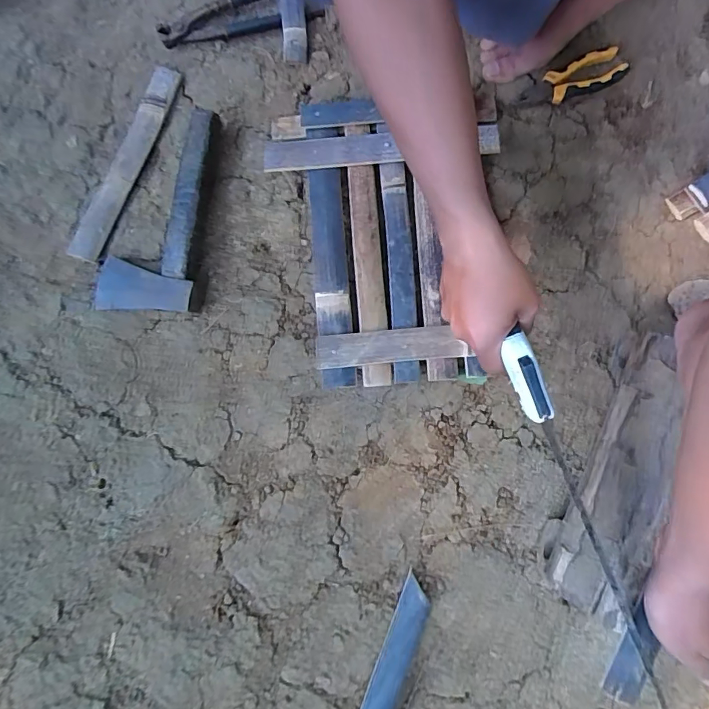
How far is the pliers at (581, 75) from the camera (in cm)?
59.2
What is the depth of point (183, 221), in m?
0.549
